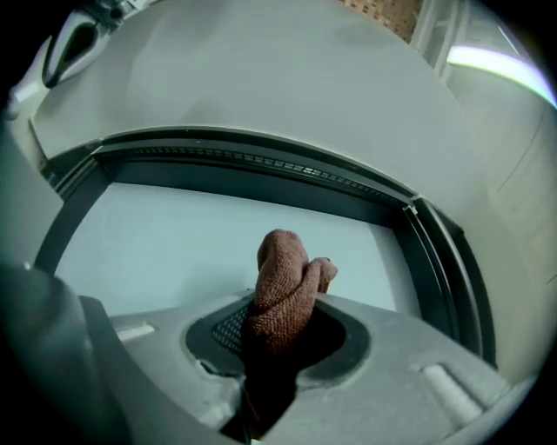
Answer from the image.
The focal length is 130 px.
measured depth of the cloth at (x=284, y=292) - 7.4 centimeters
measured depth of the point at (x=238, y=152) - 16.8 centimeters
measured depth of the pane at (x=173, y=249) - 15.0 centimeters
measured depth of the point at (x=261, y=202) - 24.0 centimeters
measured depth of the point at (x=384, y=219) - 27.7 centimeters
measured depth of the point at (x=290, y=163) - 18.3 centimeters
